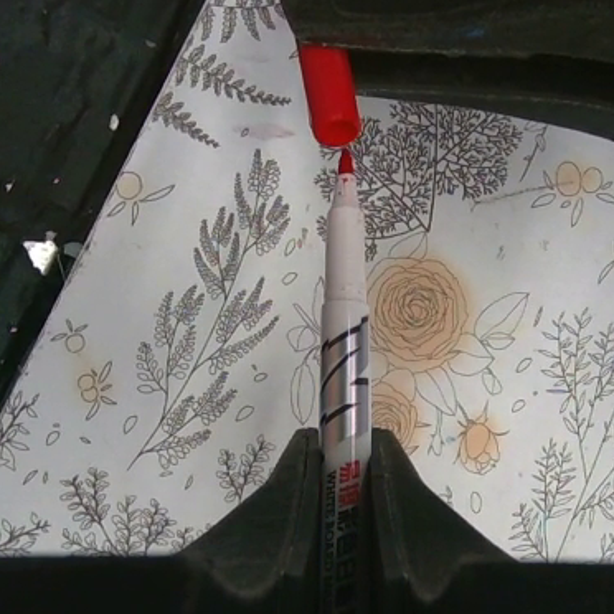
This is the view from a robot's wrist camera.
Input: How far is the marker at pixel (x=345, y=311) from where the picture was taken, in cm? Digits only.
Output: 12.8
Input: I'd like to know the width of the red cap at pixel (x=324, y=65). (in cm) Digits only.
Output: 1.0
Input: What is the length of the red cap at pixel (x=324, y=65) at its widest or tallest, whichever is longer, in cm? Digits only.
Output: 2.2
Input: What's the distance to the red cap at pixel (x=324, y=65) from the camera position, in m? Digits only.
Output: 0.143
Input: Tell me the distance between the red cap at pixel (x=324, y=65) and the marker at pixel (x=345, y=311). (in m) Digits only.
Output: 0.058
